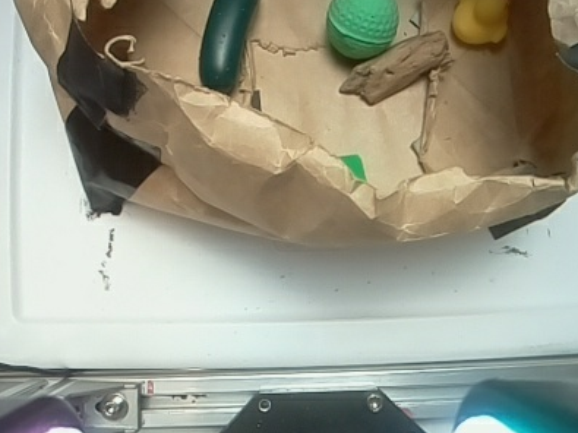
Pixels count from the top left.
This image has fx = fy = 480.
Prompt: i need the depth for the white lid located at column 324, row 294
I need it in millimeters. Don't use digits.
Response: Two hundred eighty-one millimetres.

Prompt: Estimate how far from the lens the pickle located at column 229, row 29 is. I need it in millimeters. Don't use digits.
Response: Two hundred seventy-eight millimetres.

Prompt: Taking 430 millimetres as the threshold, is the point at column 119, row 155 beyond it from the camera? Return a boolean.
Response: False

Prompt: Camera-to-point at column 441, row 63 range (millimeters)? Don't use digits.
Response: Two hundred ninety-four millimetres.

